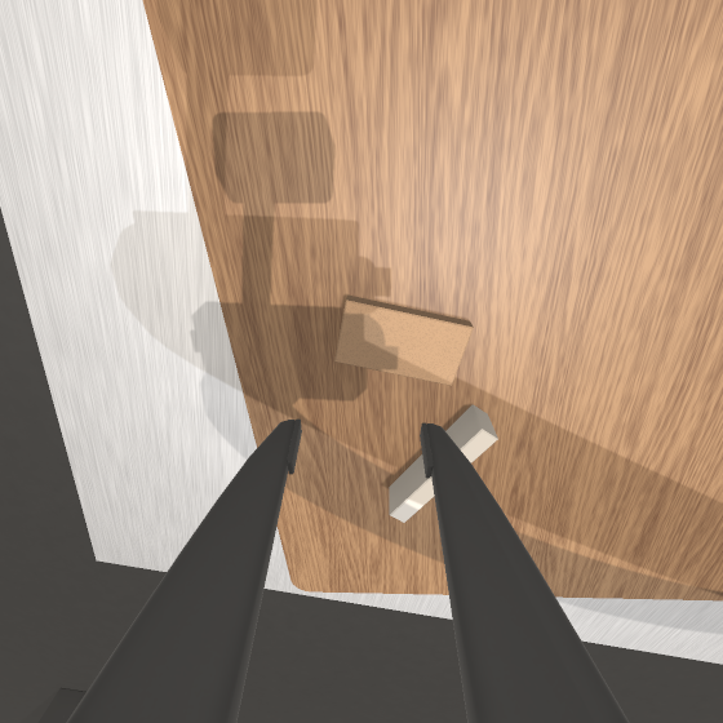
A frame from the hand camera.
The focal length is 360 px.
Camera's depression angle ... 63°
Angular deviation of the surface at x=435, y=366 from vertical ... 90°
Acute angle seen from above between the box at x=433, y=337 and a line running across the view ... 11°
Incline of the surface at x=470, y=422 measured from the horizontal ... 90°
